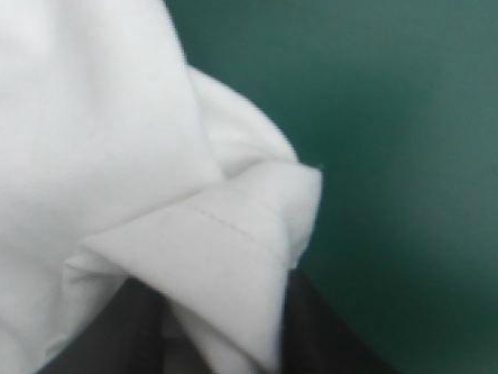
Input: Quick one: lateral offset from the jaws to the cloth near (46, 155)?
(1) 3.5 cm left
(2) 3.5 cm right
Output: 1
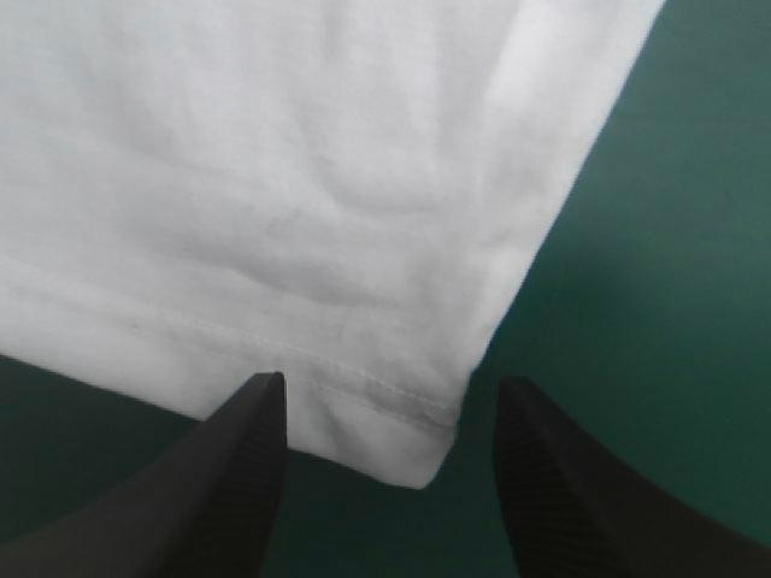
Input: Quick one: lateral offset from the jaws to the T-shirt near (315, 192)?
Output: 1.6 cm left
